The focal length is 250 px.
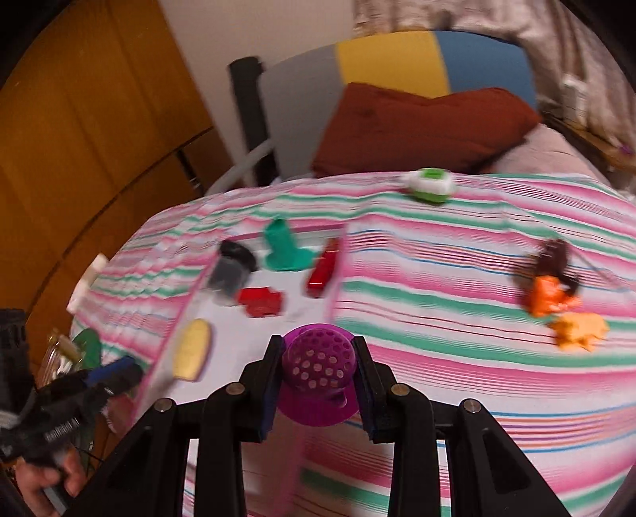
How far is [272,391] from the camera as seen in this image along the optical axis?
82mm

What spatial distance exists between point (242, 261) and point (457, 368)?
245 millimetres

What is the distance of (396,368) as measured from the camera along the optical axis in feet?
0.588

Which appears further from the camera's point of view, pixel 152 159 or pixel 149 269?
pixel 152 159

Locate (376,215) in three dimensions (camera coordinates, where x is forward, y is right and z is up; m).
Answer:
(0.308, 0.079, 0.083)

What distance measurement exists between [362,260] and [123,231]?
1.023m

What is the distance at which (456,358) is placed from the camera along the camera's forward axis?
0.553 feet

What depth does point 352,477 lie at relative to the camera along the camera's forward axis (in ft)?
0.422

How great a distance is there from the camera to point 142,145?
2.618 ft

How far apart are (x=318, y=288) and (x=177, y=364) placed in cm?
17.0

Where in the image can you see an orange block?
(549,298)

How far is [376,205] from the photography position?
0.327 meters

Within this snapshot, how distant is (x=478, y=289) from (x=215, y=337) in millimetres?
285

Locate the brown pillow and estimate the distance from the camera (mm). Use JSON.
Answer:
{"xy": [417, 127], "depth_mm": 390}

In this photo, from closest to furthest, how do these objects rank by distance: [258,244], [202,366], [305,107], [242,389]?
[242,389] → [202,366] → [258,244] → [305,107]

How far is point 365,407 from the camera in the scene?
0.249 feet

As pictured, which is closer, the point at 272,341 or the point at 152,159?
the point at 272,341

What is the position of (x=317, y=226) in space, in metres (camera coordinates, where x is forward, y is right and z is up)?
(0.291, 0.002, 0.062)

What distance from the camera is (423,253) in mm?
252
